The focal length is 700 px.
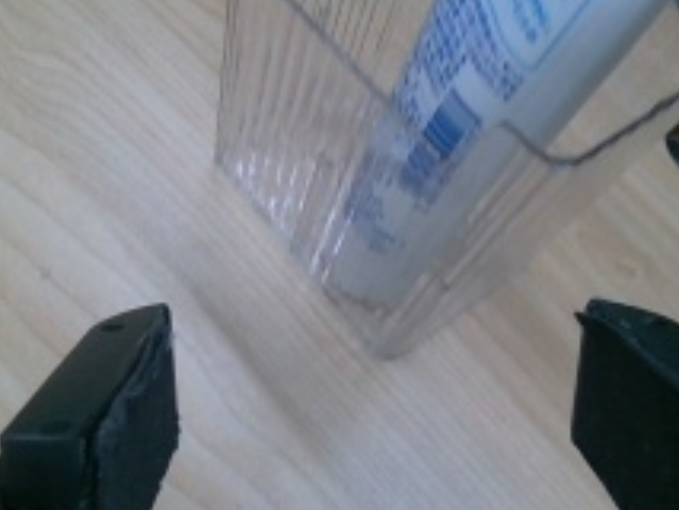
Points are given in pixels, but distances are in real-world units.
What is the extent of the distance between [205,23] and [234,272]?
4.66 inches

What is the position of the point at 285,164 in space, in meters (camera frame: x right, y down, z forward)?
(-0.017, -0.027, 0.212)

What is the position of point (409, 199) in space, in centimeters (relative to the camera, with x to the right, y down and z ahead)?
(1.7, -1.4, 17.4)

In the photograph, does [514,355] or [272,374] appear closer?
[272,374]

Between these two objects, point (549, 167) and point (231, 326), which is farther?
point (231, 326)

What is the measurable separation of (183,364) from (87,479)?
0.469 feet

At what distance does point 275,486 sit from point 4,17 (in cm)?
19.9

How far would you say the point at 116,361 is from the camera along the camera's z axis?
0.262ft

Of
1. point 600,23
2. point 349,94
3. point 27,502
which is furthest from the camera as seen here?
point 349,94

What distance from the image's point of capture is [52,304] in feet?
0.67

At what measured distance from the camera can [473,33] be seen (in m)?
0.16

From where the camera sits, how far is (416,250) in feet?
0.59

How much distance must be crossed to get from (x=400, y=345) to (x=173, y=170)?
100mm

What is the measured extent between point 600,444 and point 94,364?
0.216 ft

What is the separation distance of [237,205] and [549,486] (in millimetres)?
139

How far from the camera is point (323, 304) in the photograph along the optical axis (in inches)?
9.08

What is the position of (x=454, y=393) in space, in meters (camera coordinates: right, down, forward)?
(0.037, 0.046, 0.225)

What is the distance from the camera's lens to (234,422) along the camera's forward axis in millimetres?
200

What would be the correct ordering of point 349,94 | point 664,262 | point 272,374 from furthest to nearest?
point 664,262 > point 272,374 > point 349,94

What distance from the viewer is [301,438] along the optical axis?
0.20m

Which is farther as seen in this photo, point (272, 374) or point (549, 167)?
point (272, 374)

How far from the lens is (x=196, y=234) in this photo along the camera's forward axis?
231 mm

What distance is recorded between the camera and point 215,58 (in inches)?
10.99
